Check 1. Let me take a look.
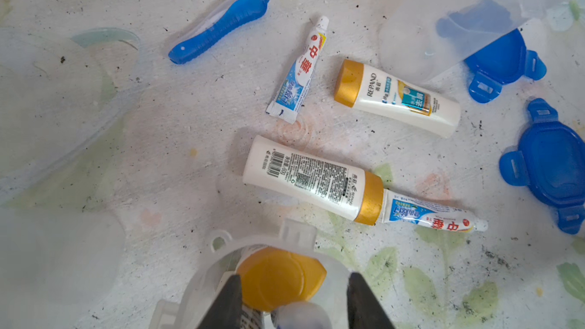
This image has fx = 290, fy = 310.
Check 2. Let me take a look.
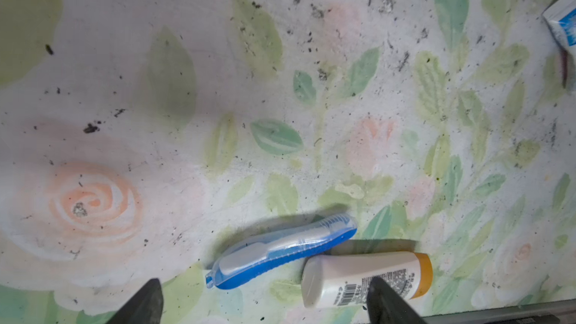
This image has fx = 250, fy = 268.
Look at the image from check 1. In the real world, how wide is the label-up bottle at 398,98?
33 mm

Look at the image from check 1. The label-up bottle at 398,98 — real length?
117 mm

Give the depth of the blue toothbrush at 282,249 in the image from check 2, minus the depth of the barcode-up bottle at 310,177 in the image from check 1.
-66 mm

